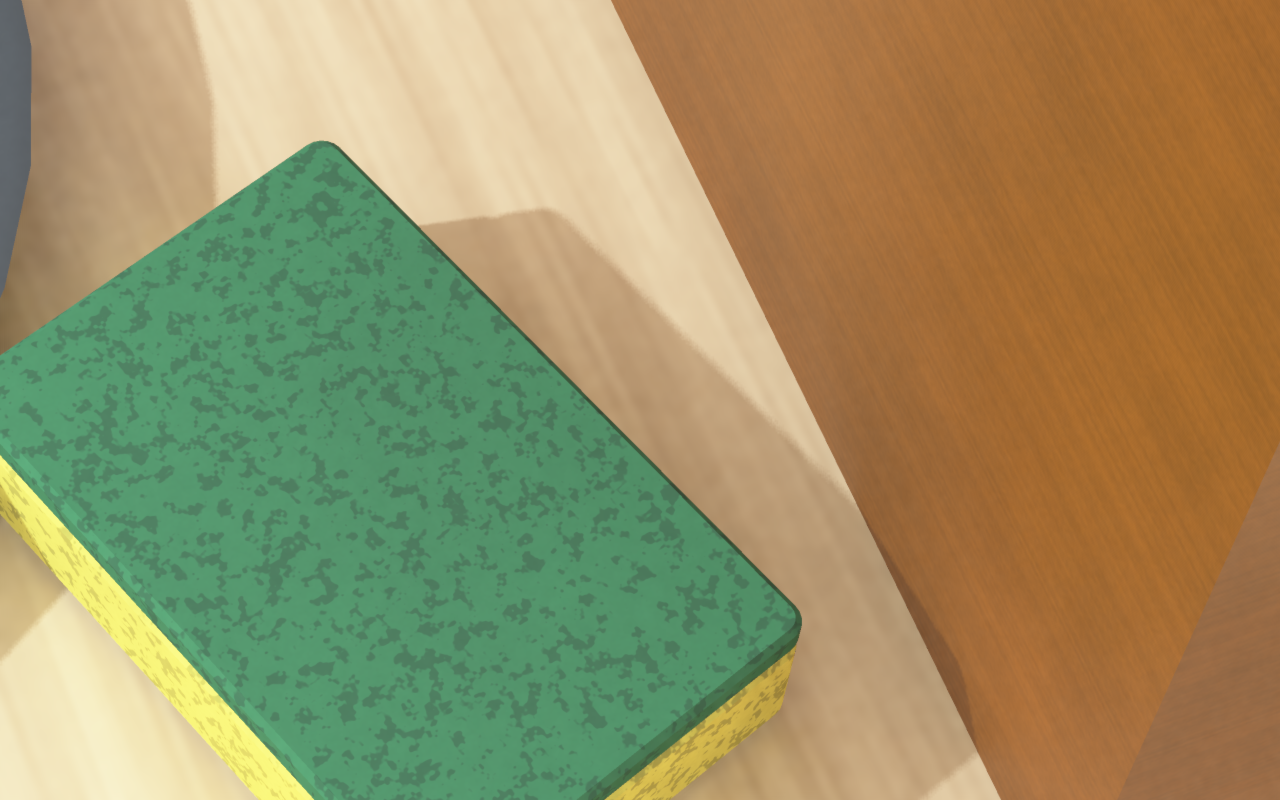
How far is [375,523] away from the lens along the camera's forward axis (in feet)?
1.71

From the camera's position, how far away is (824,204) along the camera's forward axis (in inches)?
20.94

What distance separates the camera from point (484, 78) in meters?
0.59

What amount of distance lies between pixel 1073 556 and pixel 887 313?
0.06 m

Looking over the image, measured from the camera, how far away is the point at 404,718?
50.7 centimetres

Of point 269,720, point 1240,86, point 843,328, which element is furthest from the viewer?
point 843,328

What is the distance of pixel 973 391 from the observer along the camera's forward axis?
0.50 metres

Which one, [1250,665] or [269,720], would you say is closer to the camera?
[1250,665]

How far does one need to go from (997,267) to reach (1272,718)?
0.07 metres

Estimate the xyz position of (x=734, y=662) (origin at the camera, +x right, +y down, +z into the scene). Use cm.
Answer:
(1.3, 3.6, 51.5)

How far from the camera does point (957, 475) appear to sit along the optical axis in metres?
0.51

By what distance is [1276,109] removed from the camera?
385 millimetres

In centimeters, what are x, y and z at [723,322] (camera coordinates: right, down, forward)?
(1.3, -1.2, 57.4)

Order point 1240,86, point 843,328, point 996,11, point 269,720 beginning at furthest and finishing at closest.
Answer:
point 843,328, point 269,720, point 996,11, point 1240,86

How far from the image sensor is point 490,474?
0.53m

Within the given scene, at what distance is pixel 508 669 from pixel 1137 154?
0.13 metres

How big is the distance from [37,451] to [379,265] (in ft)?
0.18

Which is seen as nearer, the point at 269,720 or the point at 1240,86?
the point at 1240,86

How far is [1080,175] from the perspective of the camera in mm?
440

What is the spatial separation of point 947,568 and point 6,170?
148 mm

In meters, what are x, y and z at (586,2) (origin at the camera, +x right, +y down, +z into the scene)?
(-0.008, -0.063, 0.601)

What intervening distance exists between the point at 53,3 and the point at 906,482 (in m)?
0.16
